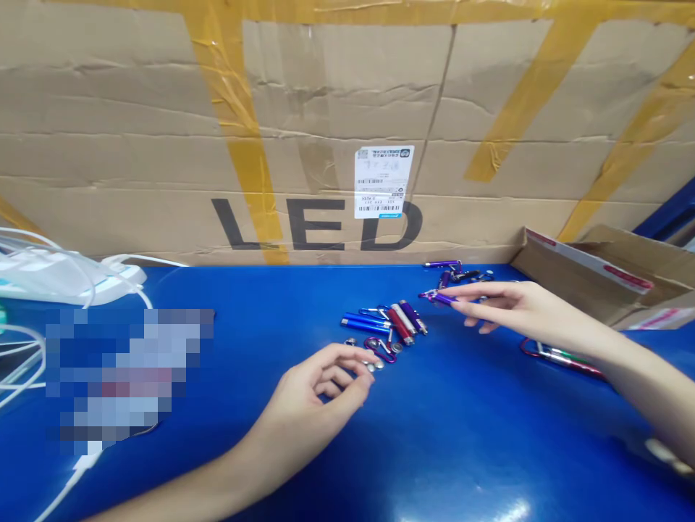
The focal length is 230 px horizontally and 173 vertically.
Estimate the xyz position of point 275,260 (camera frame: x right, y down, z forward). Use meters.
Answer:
(-0.139, -0.003, 0.435)

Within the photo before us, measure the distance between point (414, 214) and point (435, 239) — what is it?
0.263ft

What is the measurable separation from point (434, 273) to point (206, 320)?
394mm

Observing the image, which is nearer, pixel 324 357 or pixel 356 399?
pixel 356 399

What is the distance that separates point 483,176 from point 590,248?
0.286 meters

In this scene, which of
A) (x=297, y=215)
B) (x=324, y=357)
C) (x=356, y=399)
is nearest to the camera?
(x=356, y=399)

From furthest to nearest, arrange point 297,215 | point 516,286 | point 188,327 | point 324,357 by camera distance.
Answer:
point 297,215, point 188,327, point 516,286, point 324,357

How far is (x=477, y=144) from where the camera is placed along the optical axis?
0.963 ft

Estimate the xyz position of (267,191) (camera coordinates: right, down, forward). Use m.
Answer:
(-0.118, -0.135, 0.334)

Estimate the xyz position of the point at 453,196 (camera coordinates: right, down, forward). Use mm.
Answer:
(161, -131, 353)

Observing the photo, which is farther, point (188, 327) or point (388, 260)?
point (388, 260)

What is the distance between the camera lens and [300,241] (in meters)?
0.403

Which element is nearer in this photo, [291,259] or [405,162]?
[405,162]

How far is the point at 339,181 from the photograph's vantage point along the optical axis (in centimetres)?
32.6

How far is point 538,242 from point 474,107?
28.5 centimetres

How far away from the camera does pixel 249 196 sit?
34.0 cm

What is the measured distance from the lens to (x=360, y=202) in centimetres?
35.2

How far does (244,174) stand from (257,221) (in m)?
0.094

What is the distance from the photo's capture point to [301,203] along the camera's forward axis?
351mm

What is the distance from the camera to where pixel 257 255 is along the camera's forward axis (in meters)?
0.427

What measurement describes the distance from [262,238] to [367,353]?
30.2 cm

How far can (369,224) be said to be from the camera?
0.383 metres

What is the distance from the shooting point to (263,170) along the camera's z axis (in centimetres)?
30.9
